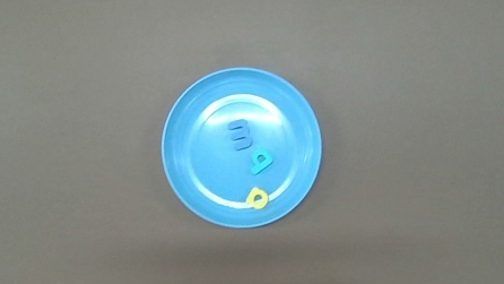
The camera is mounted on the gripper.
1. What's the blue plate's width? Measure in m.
0.197 metres
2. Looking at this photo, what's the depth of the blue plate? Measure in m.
0.556 metres
